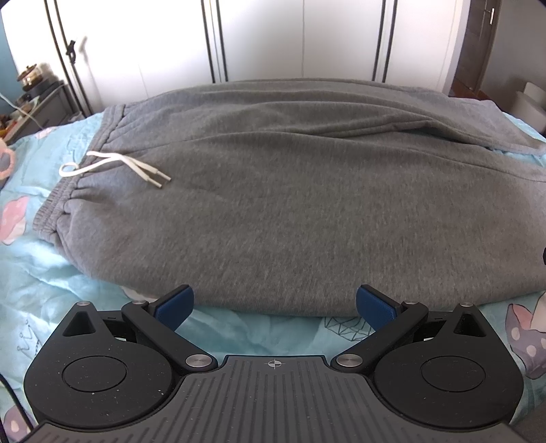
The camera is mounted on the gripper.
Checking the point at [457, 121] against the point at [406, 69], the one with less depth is the point at [457, 121].
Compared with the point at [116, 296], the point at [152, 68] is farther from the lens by 32 inches.
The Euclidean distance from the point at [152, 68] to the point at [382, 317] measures 55 inches.
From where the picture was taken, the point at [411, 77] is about 43 inches away.
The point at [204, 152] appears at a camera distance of 12 inches.
